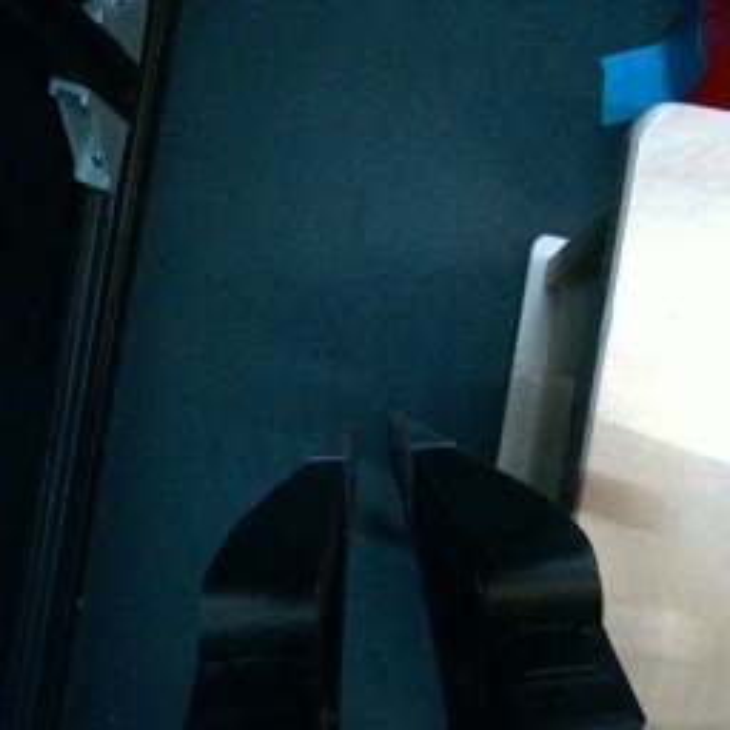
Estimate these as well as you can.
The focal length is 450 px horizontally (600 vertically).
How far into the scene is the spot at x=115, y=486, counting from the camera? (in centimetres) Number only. 26.6
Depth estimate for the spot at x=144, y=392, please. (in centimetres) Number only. 26.4
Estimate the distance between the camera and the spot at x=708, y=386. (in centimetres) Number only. 11.0
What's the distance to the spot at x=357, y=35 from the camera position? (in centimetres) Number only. 24.7
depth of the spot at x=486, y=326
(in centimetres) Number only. 23.5
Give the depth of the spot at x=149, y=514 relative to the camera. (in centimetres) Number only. 26.3
